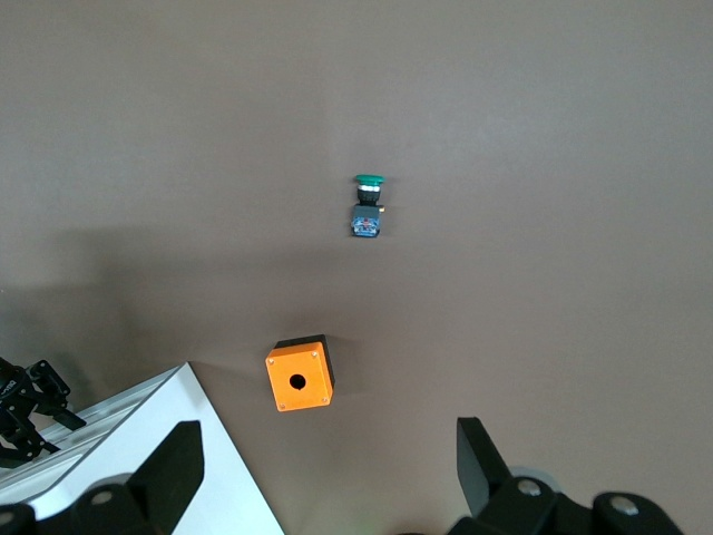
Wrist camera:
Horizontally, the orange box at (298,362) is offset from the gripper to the left.
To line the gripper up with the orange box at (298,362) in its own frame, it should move 3 in to the left and 4 in down.
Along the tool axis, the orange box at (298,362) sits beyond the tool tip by 15 in.
